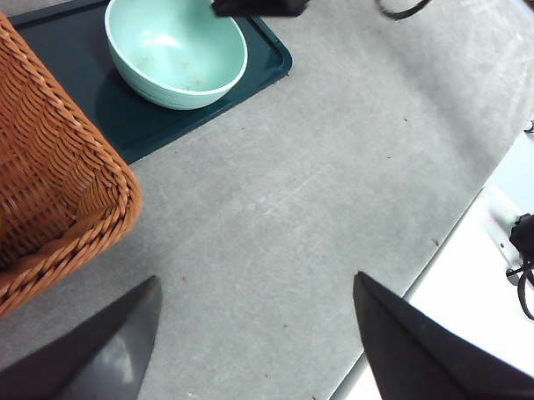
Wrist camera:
If the image is split into two equal columns numbered 0 and 1 from the left, which holds the tray at pixel (65,34), column 0 or column 1?
Column 0
If this photo were printed on thin paper and viewed from the front, which side would the mint-green bowl at pixel (180,54) be on, left or right?
Left
